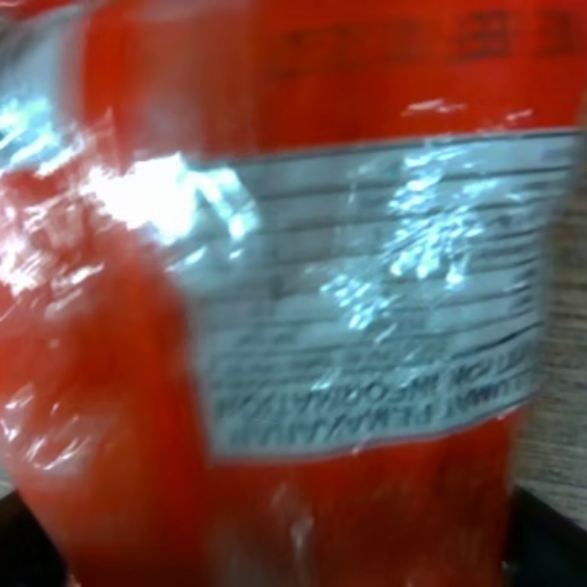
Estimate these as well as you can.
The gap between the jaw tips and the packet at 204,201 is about 2.1 inches.
